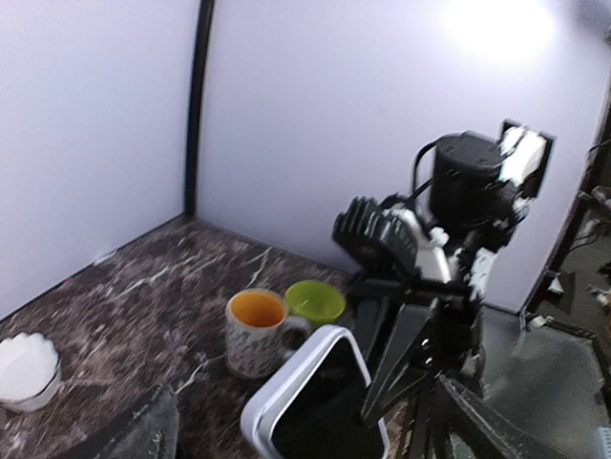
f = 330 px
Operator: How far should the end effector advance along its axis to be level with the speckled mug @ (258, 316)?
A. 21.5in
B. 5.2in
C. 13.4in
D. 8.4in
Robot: C
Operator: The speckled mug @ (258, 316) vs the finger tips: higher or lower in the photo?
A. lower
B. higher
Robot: B
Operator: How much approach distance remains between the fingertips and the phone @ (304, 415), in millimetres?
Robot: 22mm.
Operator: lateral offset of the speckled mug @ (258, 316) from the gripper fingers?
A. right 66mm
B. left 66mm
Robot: B
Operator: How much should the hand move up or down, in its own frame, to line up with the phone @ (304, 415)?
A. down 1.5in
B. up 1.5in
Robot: A
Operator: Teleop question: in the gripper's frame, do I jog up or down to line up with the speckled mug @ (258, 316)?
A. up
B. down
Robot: B
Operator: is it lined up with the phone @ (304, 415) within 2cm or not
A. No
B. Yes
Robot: A
